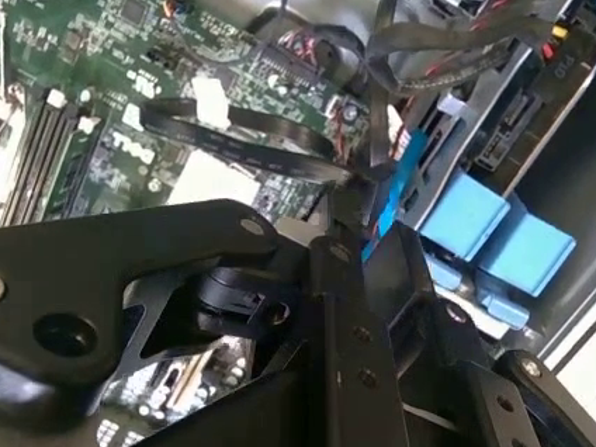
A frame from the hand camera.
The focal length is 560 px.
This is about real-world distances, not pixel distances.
* **the spot at pixel (440, 113) distance from the spot at pixel (478, 72):** 5 cm
* **the spot at pixel (156, 324) depth:** 10 cm
* **d(the spot at pixel (550, 383), the spot at pixel (301, 276)):** 5 cm
* **estimated 3D distance, the spot at pixel (381, 368) to the spot at pixel (103, 315):** 4 cm
* **the spot at pixel (440, 113)-the spot at pixel (103, 315) closer to camera:** the spot at pixel (103, 315)
